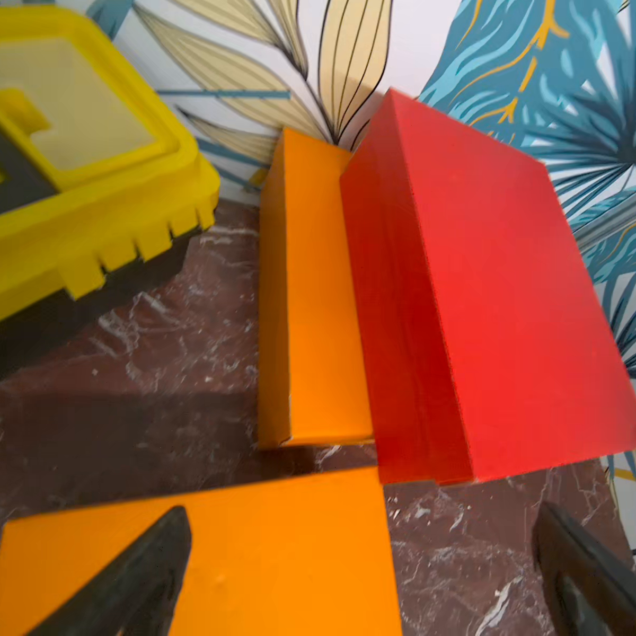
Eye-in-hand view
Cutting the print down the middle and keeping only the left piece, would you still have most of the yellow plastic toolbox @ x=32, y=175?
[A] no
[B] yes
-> B
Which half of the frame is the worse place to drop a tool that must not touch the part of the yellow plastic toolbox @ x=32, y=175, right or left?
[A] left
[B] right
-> A
